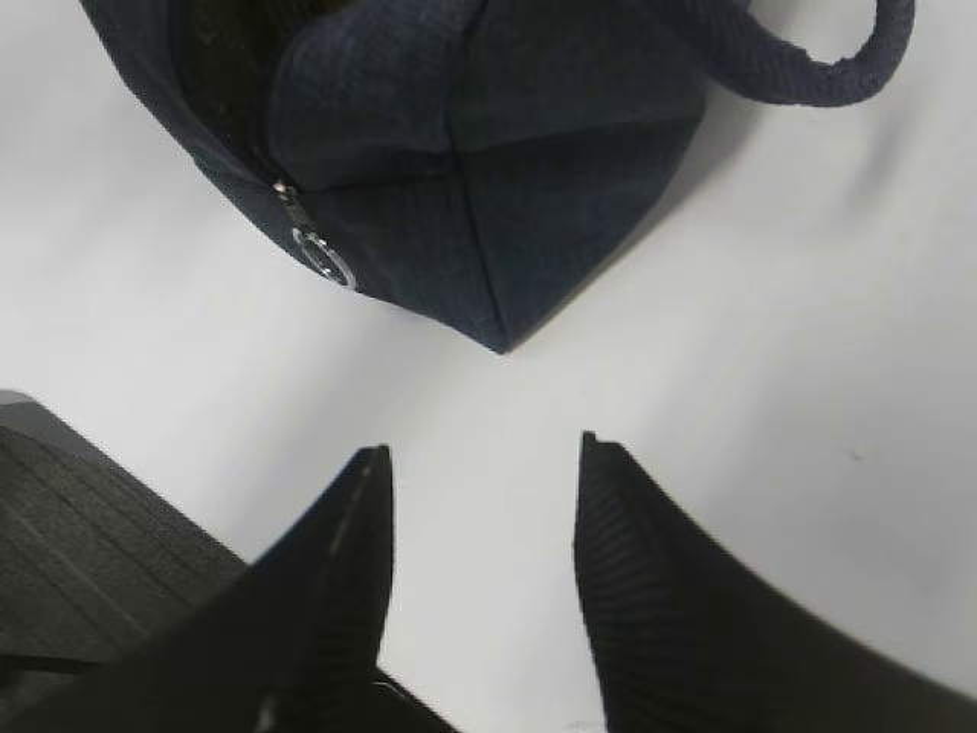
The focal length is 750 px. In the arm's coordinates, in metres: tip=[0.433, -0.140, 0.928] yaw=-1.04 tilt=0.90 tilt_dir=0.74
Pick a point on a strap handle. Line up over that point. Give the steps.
Strap handle: pixel (744, 57)
Where the gripper would land: (592, 600)
Offset right in the image: about 0.058 m
Offset up in the image: about 0.104 m
Image right, in the arm's axes = (cos(yaw), sin(yaw)) = (cos(-1.04), sin(-1.04)) = (0.506, -0.862)
Image up, in the arm's axes = (-sin(yaw), cos(yaw)) = (0.862, 0.506)
Move = offset right * image right + offset up * image up = 0.058 * (0.506, -0.862) + 0.104 * (0.862, 0.506) = (0.119, 0.003) m
Goal = tip + move = (0.433, -0.140) + (0.119, 0.003) = (0.552, -0.137) m
Length of the move = sqrt(0.119^2 + 0.003^2) = 0.119 m
Lined up already (within 0.02 m)? 0.119 >= 0.02, so no
